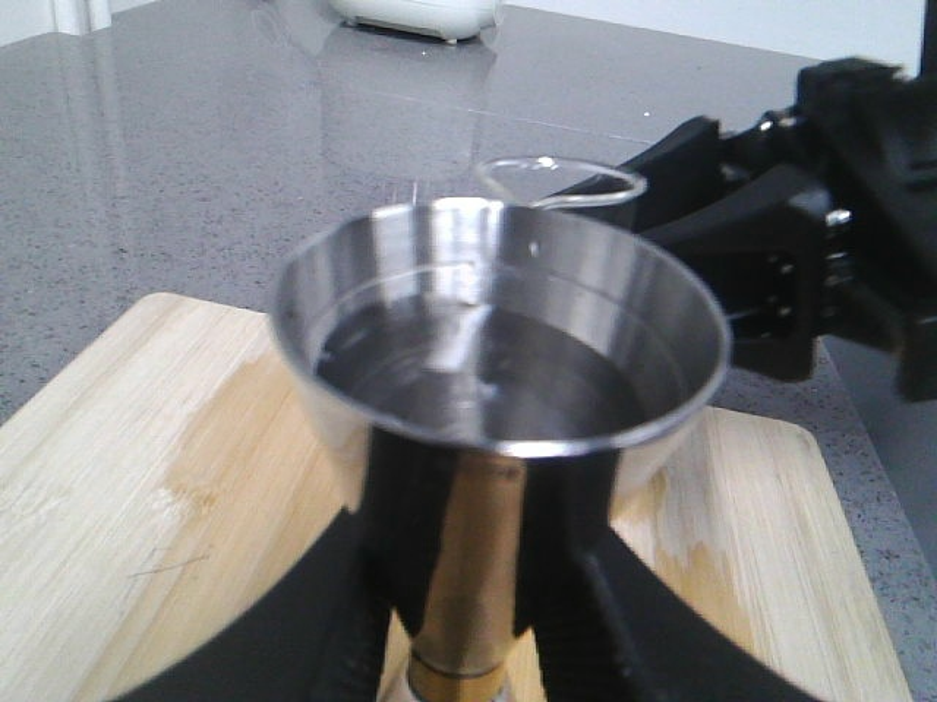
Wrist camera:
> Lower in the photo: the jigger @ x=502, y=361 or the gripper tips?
The gripper tips.
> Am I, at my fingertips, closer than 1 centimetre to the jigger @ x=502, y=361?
No.
